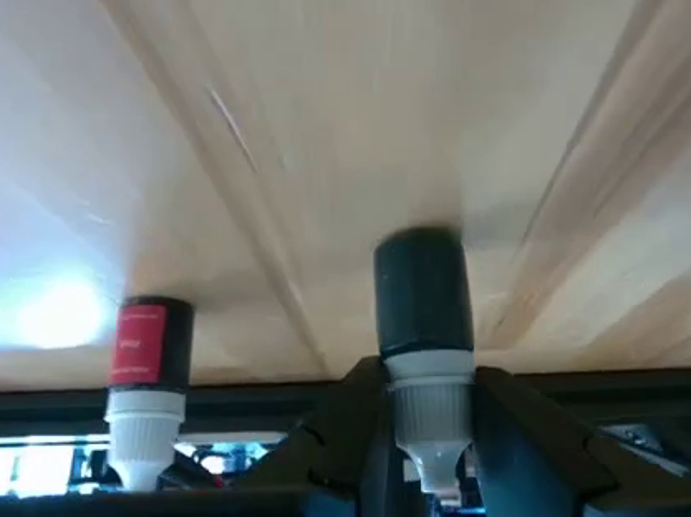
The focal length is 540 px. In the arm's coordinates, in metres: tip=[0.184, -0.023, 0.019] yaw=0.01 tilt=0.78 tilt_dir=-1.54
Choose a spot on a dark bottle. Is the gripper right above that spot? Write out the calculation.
Dark bottle: pixel (423, 297)
Going straight down, the gripper lands at: (435, 383)
Offset right in the picture ≈ -0.003 m
Offset up in the picture ≈ 0.014 m
Picture right, in the arm's axes = (cos(yaw), sin(yaw)) = (cos(0.01), sin(0.01)) = (1.000, 0.010)
Picture up, in the arm's axes = (-sin(yaw), cos(yaw)) = (-0.010, 1.000)
Move = offset right * picture right + offset up * picture up = -0.003 * (1.000, 0.010) + 0.014 * (-0.010, 1.000) = (-0.003, 0.014) m
Goal = tip + move = (0.184, -0.023) + (-0.003, 0.014) = (0.181, -0.009) m
Distance to move = sqrt((-0.003)^2 + 0.014^2) = 0.014 m
Lined up (within 0.02 m)? 0.014 < 0.02, so yes
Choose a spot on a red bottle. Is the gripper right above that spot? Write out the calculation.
Red bottle: pixel (151, 342)
Going straight down, the gripper lands at: (435, 383)
Offset right in the picture ≈ -0.068 m
Offset up in the picture ≈ -0.017 m (measured parallel to the ground, though from here the point appears above the landing spot)
Picture right, in the arm's axes = (cos(yaw), sin(yaw)) = (cos(0.01), sin(0.01)) = (1.000, 0.010)
Picture up, in the arm's axes = (-sin(yaw), cos(yaw)) = (-0.010, 1.000)
Move = offset right * picture right + offset up * picture up = -0.068 * (1.000, 0.010) + (-0.017) * (-0.010, 1.000) = (-0.068, -0.018) m
Goal = tip + move = (0.184, -0.023) + (-0.068, -0.018) = (0.116, -0.041) m
Distance to move = sqrt((-0.068)^2 + (-0.018)^2) = 0.070 m
Lined up (within 0.02 m)? 0.070 >= 0.02, so no
